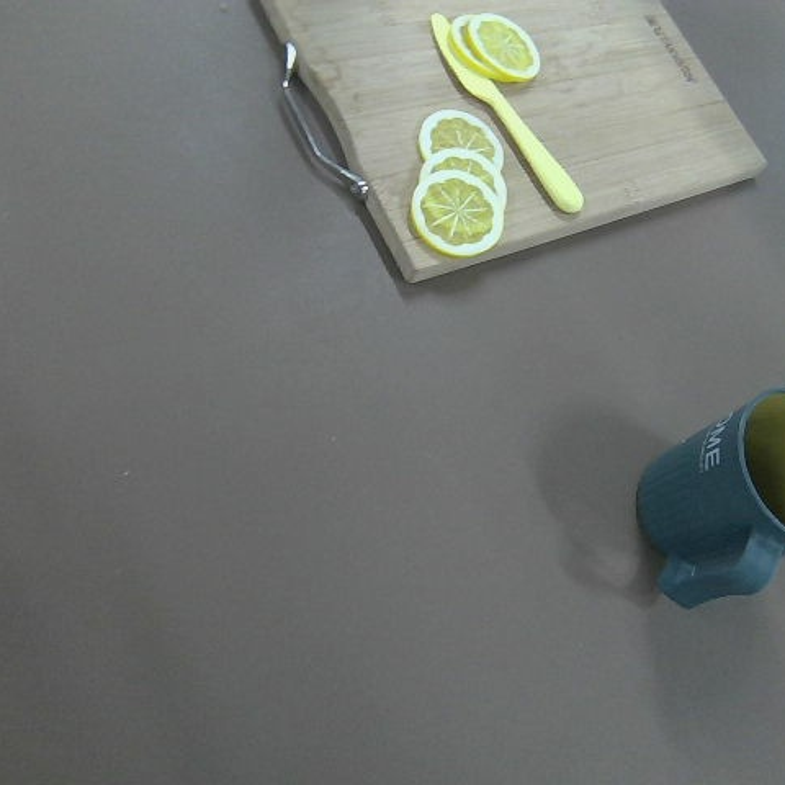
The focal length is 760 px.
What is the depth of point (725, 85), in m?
0.640
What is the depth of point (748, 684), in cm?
42.9
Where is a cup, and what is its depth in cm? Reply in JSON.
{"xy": [771, 483], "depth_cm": 44.5}
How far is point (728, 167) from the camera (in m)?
0.575
